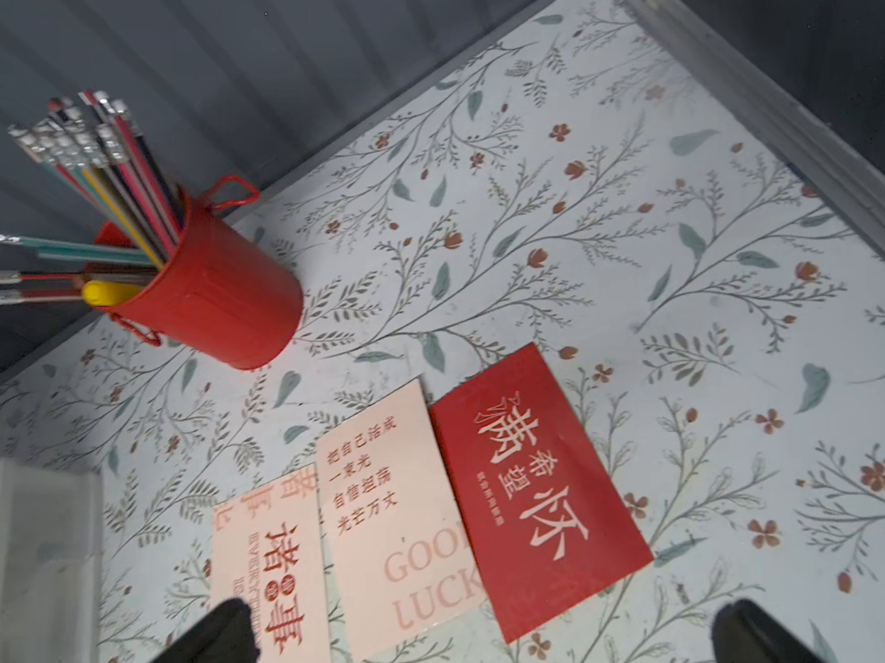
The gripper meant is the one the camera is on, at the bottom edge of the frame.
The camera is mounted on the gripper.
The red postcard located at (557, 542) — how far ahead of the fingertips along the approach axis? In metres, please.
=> About 0.14 metres.
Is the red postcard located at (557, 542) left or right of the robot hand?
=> My answer: right.
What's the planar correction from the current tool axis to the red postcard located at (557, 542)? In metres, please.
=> It's 0.04 metres right and 0.12 metres down in the gripper's frame.
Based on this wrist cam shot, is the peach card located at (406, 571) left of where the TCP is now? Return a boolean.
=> true
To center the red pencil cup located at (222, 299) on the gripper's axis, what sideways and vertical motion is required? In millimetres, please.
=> Move 195 millimetres left and 31 millimetres down.
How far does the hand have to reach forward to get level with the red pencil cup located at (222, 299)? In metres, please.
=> I'd say 0.26 metres.
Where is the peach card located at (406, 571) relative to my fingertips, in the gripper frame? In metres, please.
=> Measured from the fingertips in the tool frame, the peach card located at (406, 571) lies 0.05 metres left, 0.16 metres down and 0.15 metres forward.
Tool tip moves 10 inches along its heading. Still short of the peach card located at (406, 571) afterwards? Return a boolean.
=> false
